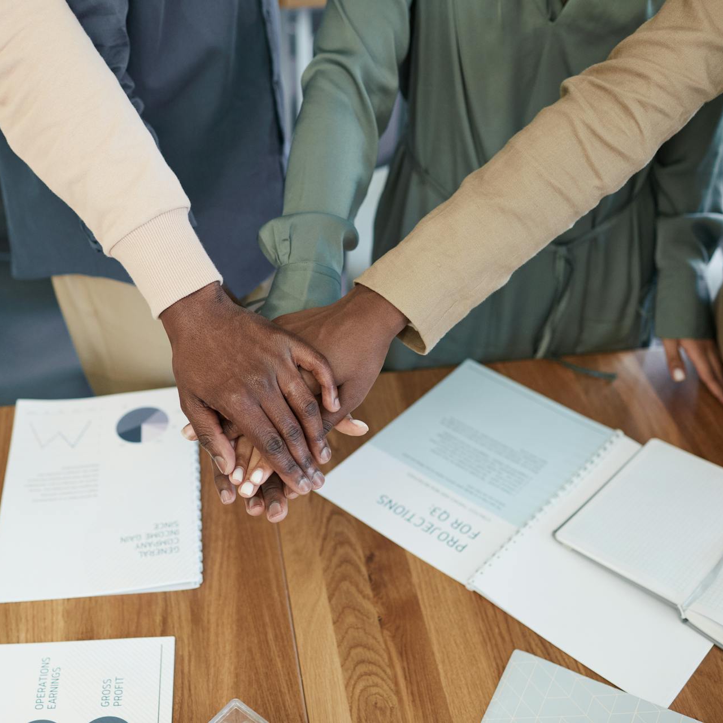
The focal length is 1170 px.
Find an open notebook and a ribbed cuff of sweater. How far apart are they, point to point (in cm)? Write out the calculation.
Open notebook: pixel (511, 514), depth ≈ 105.7 cm
Ribbed cuff of sweater: pixel (165, 259), depth ≈ 103.5 cm
Offset across the image ≈ 38.4 cm
Depth offset = 105.7 - 103.5 = 2.2 cm
Total distance = sqrt(offset across the image^2 + depth offset^2) = sqrt(38.4^2 + 2.2^2) = 38.5 cm
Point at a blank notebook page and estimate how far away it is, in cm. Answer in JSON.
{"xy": [662, 519], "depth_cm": 102.2}
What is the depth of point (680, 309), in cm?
119.6
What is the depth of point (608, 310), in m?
1.310
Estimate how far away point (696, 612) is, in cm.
95.2
